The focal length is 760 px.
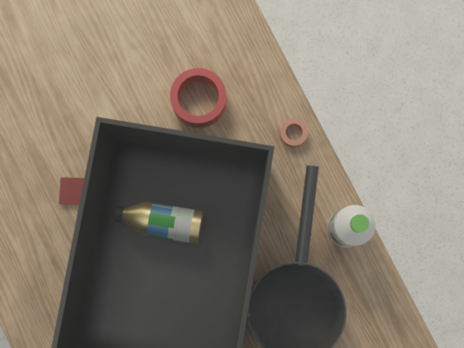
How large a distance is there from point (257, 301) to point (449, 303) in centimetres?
112.9

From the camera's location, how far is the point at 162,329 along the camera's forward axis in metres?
1.378

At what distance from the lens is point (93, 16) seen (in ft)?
4.781

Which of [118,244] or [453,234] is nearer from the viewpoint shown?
[118,244]

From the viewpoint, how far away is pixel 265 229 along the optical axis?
4.611 feet

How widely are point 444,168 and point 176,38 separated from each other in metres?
1.223

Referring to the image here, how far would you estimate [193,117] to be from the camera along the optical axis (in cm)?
138.3

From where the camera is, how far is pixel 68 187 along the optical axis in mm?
1404

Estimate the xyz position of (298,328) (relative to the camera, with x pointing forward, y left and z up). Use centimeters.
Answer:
(137.8, -12.1, -28.0)

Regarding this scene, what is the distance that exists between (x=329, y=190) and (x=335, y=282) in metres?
0.194

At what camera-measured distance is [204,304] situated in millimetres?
1384

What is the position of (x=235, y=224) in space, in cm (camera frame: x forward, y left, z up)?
(140.3, -0.6, -9.3)

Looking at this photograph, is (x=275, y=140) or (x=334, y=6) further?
(x=334, y=6)

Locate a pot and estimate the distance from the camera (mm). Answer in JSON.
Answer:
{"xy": [298, 293], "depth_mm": 1386}

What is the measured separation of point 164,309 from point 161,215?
0.178 m

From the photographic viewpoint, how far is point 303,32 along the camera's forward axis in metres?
2.424

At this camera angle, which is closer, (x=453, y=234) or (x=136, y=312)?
(x=136, y=312)

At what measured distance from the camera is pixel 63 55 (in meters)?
1.447
